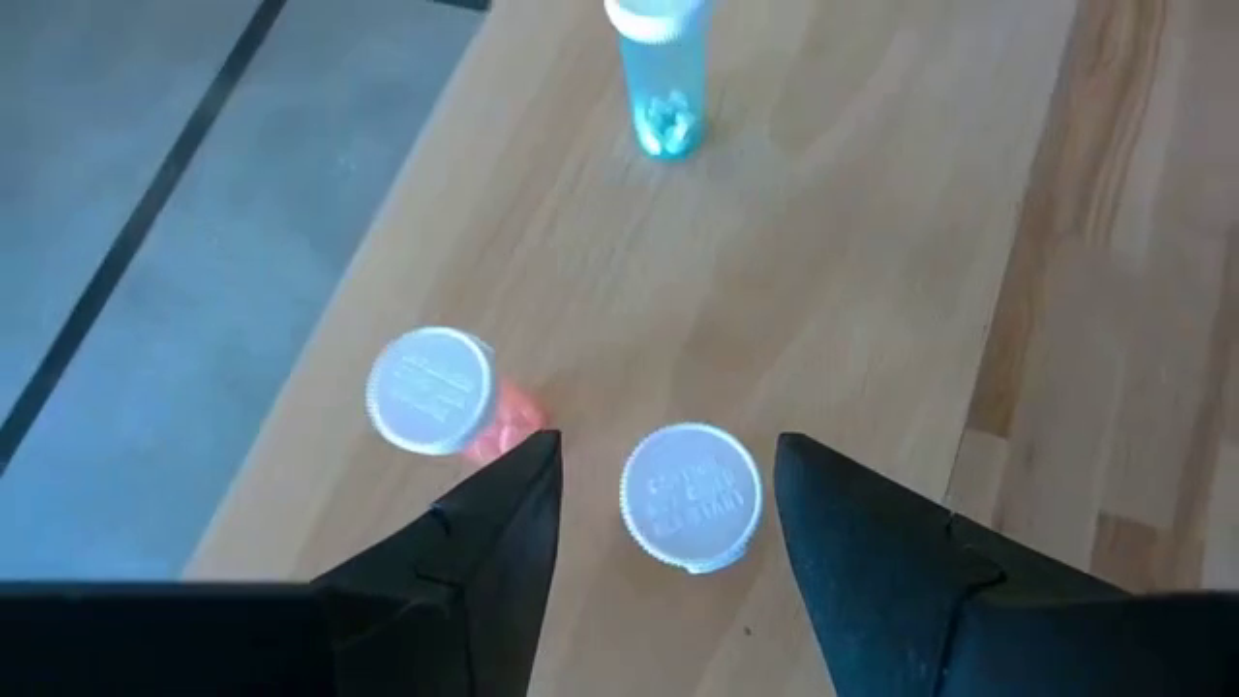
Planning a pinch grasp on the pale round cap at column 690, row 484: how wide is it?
2.5 centimetres

